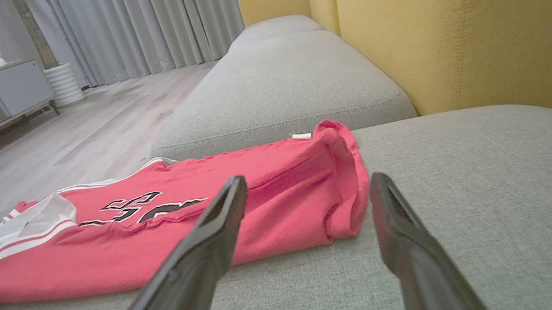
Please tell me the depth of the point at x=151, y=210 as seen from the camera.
0.31 metres.
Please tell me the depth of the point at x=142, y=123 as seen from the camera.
1.99 metres.
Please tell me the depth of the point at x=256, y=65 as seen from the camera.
0.91 metres.
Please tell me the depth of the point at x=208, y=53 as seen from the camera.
3.57 metres.
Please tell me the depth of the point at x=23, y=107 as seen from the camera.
2.44 metres.
